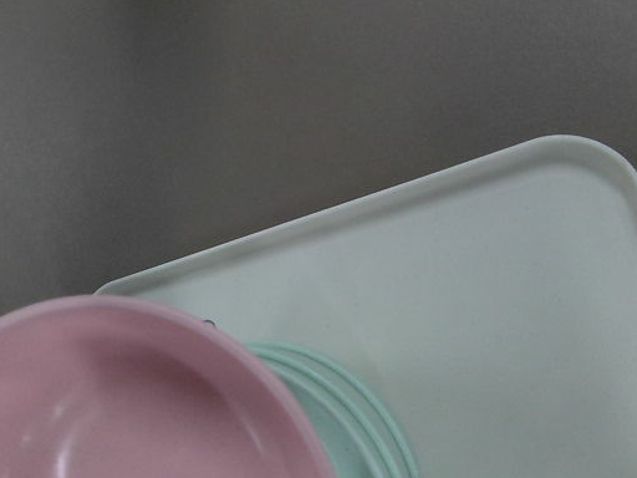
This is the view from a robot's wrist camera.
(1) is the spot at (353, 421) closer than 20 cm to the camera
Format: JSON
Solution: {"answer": false}
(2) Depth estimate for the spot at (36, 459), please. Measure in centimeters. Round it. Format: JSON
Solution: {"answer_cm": 19}
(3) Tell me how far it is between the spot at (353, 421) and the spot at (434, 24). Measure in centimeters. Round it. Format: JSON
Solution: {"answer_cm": 20}
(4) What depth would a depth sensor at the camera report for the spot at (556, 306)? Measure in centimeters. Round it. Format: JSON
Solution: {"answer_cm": 26}
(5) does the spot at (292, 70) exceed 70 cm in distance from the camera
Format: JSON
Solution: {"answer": false}
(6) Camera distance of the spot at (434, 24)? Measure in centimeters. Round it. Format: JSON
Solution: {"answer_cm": 29}
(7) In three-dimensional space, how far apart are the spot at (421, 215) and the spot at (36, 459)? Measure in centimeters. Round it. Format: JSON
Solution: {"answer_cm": 19}
